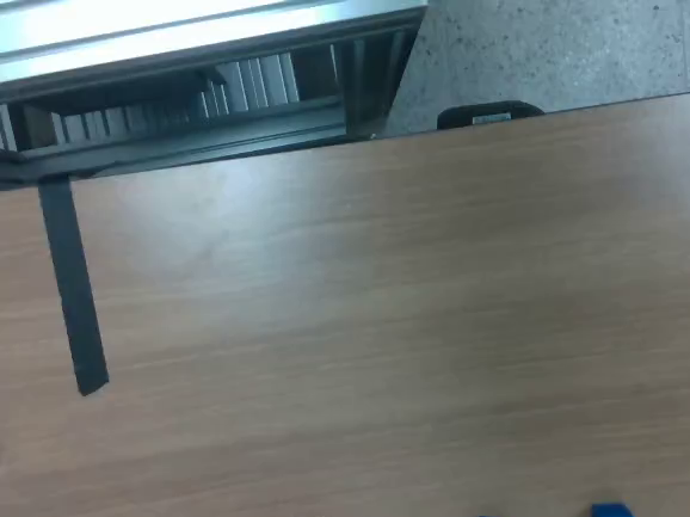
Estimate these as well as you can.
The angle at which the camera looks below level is 86 degrees.
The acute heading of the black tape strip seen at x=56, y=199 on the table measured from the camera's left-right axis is 81 degrees.
